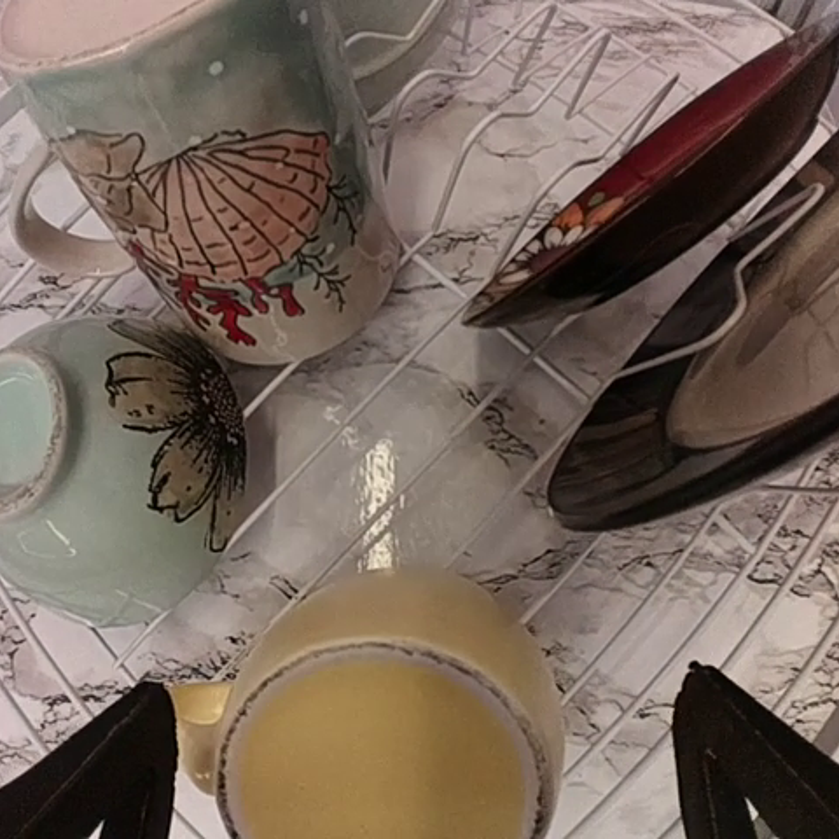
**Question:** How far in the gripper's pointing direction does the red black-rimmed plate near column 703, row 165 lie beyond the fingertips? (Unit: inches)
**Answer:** 2

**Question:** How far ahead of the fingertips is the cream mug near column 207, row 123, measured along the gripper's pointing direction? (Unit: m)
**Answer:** 0.06

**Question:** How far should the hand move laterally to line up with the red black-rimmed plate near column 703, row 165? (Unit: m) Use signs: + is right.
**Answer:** 0.06

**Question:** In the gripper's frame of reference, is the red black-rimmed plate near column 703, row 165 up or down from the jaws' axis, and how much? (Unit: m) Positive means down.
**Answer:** -0.09

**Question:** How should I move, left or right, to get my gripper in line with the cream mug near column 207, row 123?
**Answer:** left

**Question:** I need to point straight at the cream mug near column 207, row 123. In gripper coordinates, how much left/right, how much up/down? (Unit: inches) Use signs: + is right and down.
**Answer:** (-2, -4)

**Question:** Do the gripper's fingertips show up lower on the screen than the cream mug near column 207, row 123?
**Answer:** yes

